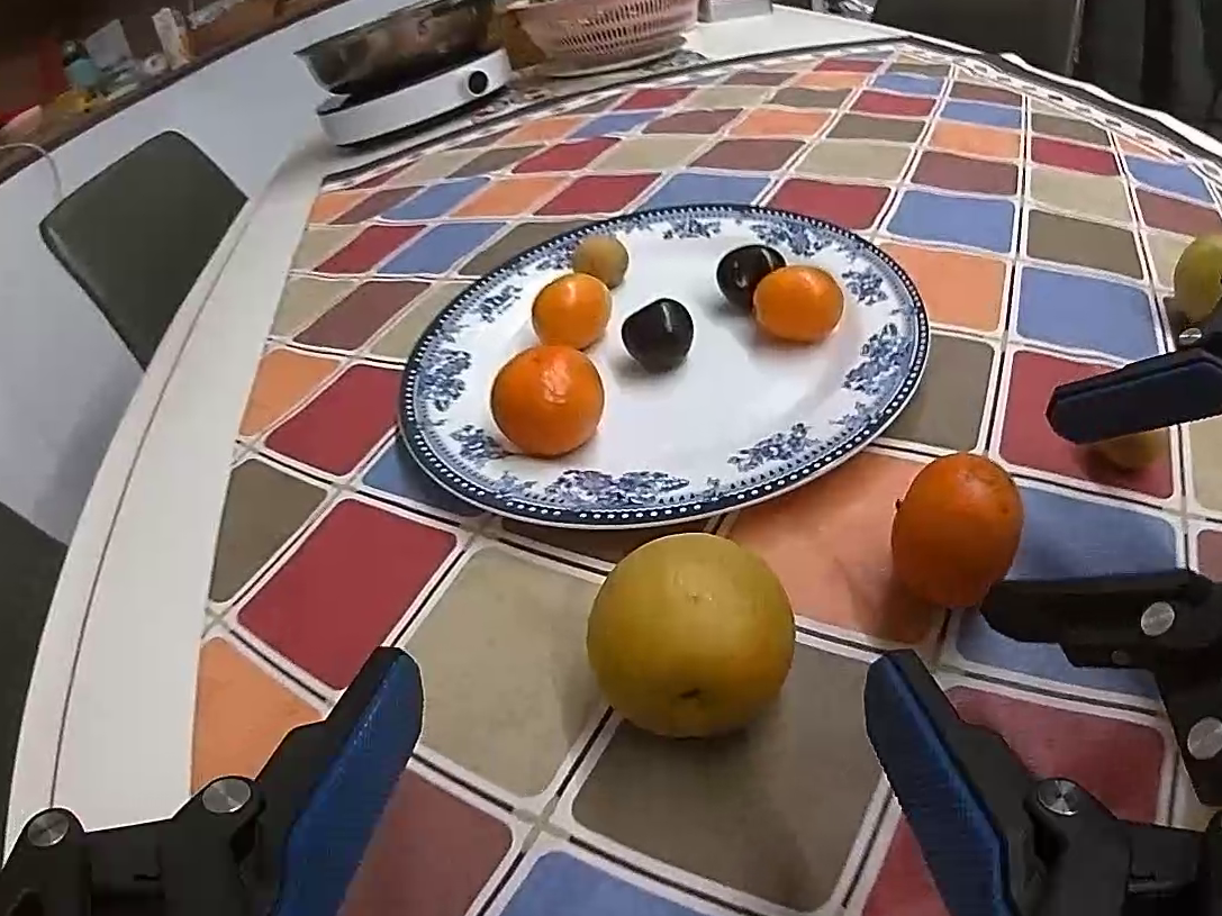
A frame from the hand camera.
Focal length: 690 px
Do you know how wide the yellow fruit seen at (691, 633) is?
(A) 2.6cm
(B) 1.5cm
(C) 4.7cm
(C)
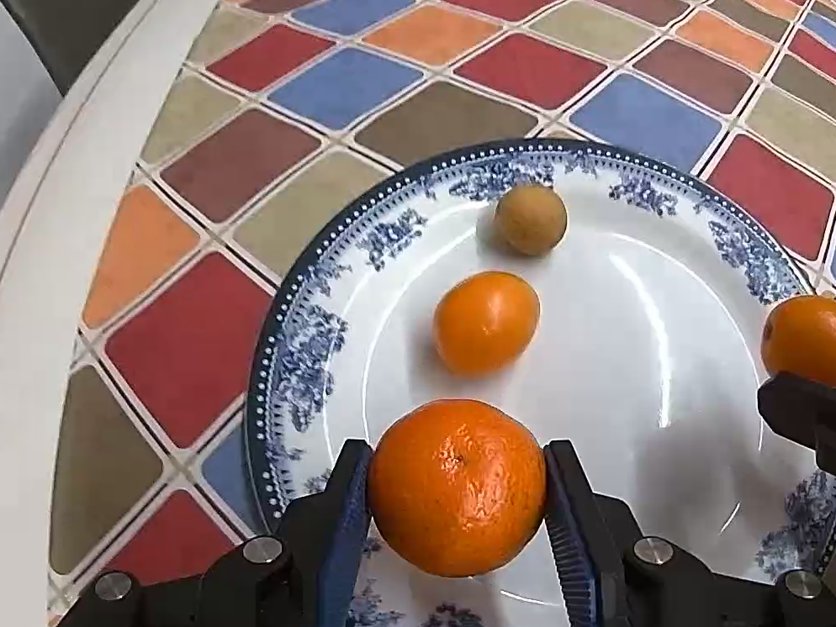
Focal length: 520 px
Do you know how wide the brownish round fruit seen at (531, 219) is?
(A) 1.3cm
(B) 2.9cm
(B)
